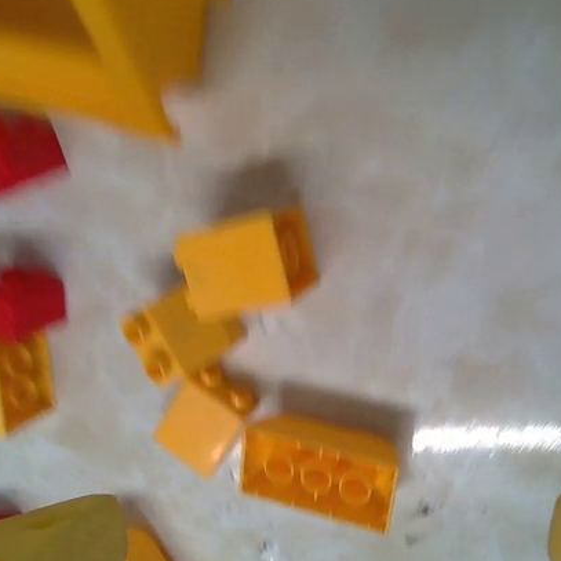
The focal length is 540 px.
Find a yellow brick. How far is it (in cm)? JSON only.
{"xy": [6, 375], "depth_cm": 24.2}
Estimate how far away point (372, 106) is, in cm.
19.1
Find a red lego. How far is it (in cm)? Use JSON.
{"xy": [8, 306], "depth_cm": 22.3}
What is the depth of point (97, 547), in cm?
8.4
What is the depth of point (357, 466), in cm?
21.7
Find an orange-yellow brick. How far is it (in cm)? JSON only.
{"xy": [317, 467], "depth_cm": 21.8}
